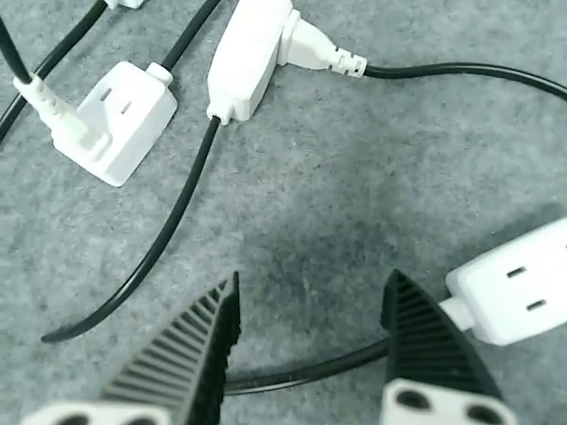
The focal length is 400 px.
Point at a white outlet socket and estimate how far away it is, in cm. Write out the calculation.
Pixel: (517, 293)
Opposite edges: (496, 247), (536, 334)
Apparent span = √((536 - 496)² + (334 - 247)²) = 96 px
True span ≈ 3.1 cm
Depth = focal length · true span / apparent span = 400 · 3.1 / 96 = 12.9 cm
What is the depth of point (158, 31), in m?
0.201
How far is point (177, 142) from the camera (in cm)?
18.4
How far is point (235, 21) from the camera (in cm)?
16.0
